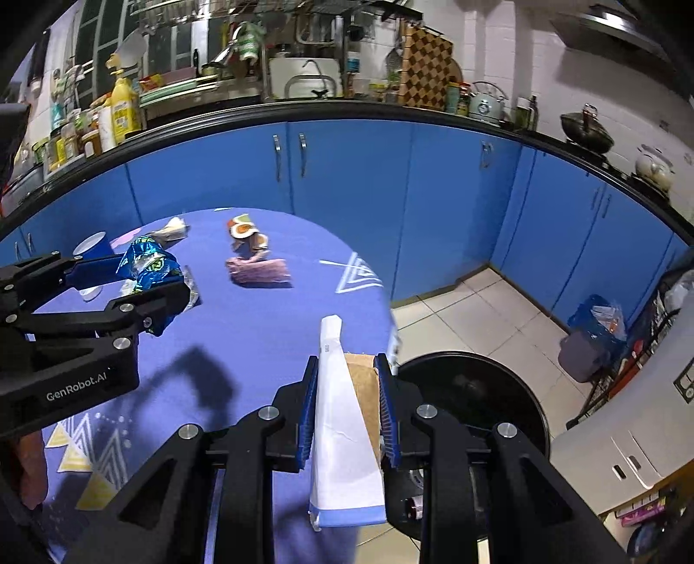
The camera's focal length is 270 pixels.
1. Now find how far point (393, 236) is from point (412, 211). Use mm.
106mm.
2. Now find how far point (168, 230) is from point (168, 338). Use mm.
215mm.
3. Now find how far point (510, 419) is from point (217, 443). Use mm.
338mm.
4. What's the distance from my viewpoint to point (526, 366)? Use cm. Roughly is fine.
87cm.
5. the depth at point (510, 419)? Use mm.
265mm.
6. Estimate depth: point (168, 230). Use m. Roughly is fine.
0.34m.
